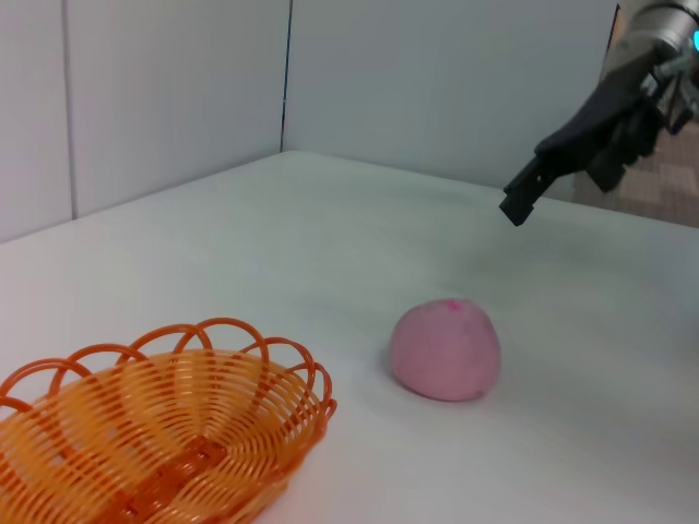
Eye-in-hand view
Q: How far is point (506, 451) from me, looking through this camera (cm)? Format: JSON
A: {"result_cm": 32.6}
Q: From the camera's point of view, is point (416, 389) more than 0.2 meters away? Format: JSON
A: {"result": true}
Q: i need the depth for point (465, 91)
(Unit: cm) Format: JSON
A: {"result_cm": 78.2}
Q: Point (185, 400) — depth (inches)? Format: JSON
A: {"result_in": 12.4}
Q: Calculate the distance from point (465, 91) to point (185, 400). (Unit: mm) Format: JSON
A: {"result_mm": 581}
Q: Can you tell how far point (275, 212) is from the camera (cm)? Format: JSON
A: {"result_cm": 63.5}
